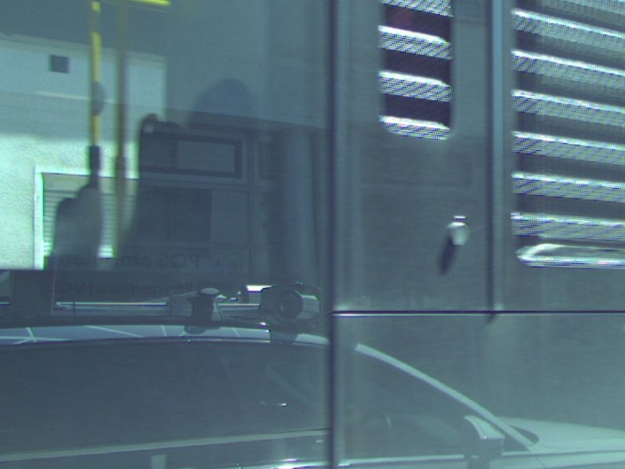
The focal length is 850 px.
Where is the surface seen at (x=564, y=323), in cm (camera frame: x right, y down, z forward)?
(53, 18, 173)

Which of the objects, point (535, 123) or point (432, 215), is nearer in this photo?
point (432, 215)

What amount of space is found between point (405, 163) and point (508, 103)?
0.83ft

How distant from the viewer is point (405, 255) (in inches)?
69.5

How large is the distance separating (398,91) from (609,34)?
49 centimetres

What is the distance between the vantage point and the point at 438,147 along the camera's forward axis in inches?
69.1

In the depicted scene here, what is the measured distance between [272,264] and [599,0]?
1020 mm

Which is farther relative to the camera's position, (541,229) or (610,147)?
(610,147)

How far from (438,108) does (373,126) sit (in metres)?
0.16

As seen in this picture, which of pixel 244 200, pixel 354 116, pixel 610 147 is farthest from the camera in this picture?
pixel 244 200

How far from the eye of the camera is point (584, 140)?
1.79 meters

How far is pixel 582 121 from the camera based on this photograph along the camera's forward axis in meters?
1.82

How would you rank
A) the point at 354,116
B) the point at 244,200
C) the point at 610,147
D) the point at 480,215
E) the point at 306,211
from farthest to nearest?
1. the point at 244,200
2. the point at 306,211
3. the point at 354,116
4. the point at 610,147
5. the point at 480,215

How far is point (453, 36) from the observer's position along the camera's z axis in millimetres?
1741

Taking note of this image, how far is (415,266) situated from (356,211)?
0.19m

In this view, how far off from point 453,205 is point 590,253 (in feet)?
1.02

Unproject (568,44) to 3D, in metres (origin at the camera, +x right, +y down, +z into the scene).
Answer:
(0.56, -0.40, 1.80)

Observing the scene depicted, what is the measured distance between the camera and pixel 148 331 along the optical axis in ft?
11.0

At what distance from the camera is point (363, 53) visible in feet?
6.91

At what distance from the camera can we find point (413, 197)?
162cm

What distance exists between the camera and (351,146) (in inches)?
80.3

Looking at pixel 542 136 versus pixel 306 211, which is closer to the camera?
pixel 542 136

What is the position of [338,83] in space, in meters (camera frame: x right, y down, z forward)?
(0.07, -0.37, 2.19)
